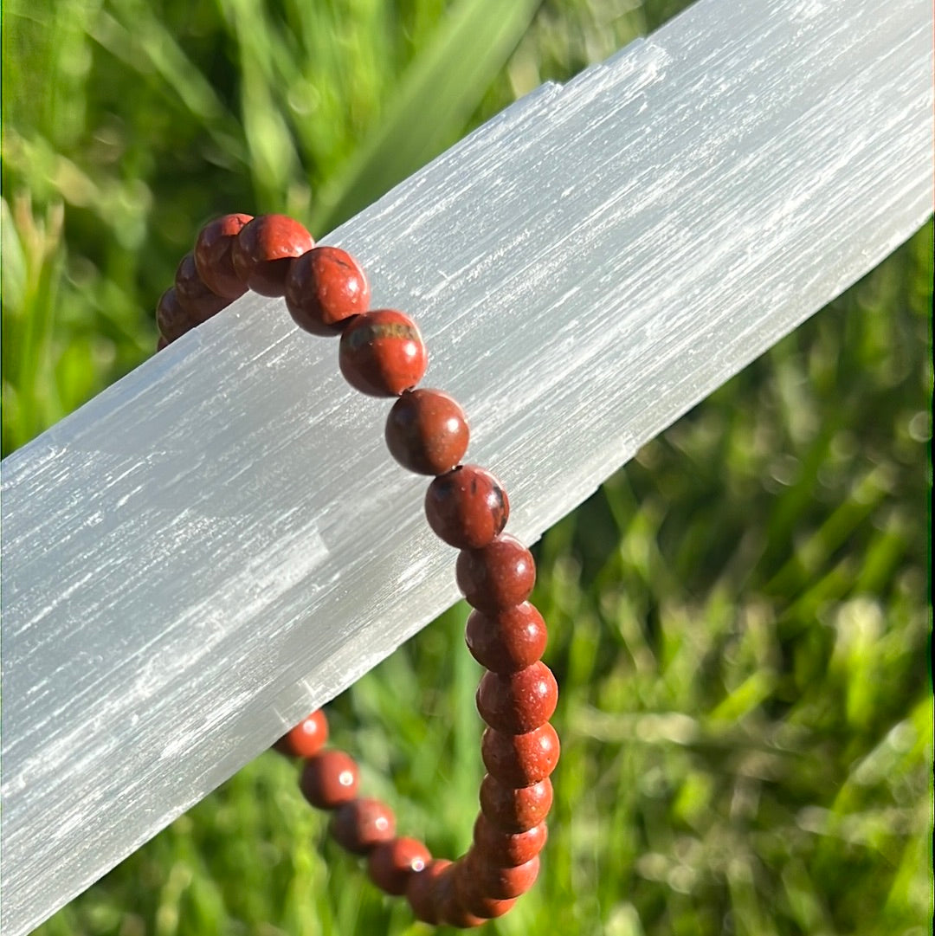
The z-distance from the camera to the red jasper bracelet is 6.1 in.
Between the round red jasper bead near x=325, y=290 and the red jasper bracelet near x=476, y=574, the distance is 1.1 in.
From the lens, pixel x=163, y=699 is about 6.2 in away.
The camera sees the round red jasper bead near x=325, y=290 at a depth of 6.0 in.
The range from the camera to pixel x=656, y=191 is 6.7 in.
